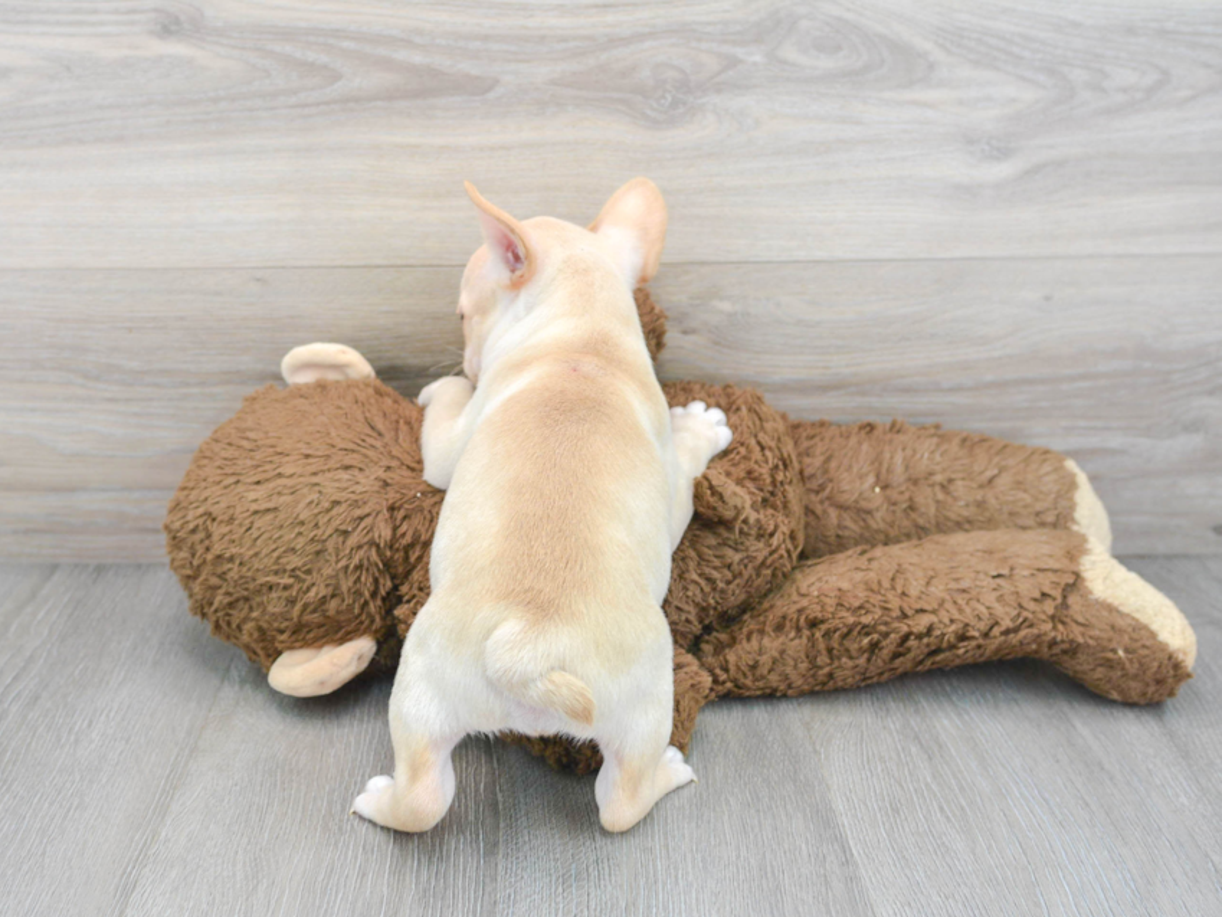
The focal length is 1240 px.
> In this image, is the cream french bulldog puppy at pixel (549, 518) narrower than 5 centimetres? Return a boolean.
false
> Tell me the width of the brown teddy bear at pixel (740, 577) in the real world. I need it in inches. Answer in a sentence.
From the image, the width of the brown teddy bear at pixel (740, 577) is estimated at 10.0 inches.
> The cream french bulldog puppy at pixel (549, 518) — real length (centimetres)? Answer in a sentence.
Measured along its longest side, the cream french bulldog puppy at pixel (549, 518) is about 33.1 centimetres.
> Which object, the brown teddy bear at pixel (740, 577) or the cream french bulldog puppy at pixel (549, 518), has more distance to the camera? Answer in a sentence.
In this photo, of the brown teddy bear at pixel (740, 577) and the cream french bulldog puppy at pixel (549, 518), the more distant one is the brown teddy bear.
